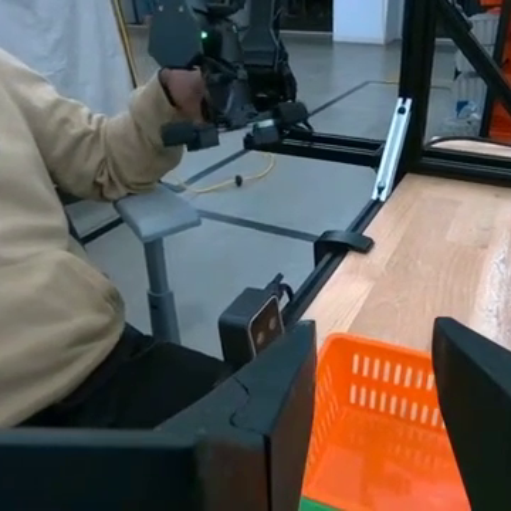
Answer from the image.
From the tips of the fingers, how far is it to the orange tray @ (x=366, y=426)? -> About 21.5 cm
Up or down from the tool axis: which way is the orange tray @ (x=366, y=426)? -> Down
